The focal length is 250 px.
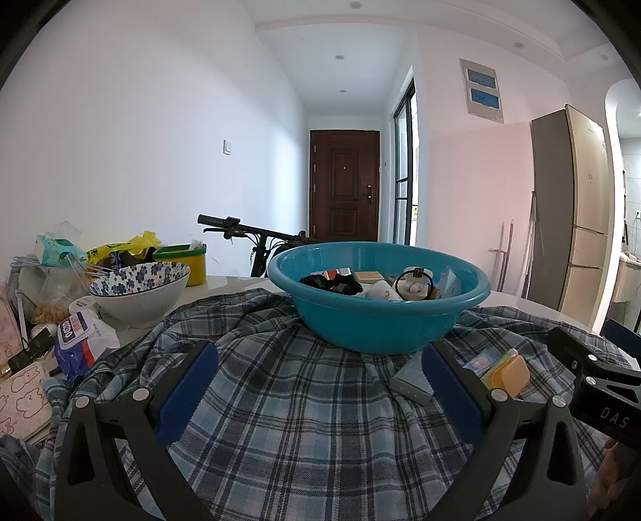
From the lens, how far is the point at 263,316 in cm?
37.3

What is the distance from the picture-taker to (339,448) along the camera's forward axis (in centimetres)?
16.3

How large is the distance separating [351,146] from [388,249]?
12.761 feet

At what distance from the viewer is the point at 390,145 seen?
304.4 cm

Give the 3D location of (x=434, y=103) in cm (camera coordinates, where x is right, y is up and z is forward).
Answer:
(77.0, 112.2, 124.7)

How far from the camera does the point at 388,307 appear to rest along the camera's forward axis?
0.22 metres

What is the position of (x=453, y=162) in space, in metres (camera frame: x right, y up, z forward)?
(0.885, 0.718, 1.344)

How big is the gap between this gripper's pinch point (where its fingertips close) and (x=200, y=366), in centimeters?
6.6

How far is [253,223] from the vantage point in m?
1.85

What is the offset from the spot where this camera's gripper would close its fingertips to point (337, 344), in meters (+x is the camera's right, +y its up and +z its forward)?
(0.022, -0.060, 0.176)

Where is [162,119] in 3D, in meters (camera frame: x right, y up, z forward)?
(-0.633, 0.608, 0.701)

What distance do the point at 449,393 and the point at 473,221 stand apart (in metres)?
1.72

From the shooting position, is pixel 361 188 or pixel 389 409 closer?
pixel 389 409

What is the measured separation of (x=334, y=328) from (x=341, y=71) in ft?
9.56

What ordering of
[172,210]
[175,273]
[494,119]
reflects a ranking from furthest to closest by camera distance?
1. [494,119]
2. [172,210]
3. [175,273]

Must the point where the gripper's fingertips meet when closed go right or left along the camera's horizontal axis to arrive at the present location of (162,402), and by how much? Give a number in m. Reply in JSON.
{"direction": "left", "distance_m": 0.050}

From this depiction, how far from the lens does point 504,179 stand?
1298 mm

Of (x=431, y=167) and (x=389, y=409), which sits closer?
(x=389, y=409)

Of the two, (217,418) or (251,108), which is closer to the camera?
(217,418)

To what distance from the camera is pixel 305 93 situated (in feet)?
8.95

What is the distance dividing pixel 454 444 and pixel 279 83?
2.80 metres

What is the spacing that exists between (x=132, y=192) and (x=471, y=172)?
1857 mm

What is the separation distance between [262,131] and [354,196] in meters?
2.50

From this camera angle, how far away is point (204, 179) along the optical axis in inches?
43.54

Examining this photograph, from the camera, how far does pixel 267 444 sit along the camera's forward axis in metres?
0.17

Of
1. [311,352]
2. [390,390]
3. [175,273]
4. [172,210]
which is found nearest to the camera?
[390,390]

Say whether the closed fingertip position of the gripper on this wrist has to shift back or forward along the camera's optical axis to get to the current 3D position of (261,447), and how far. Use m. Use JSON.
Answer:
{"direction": "forward", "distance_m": 0.030}
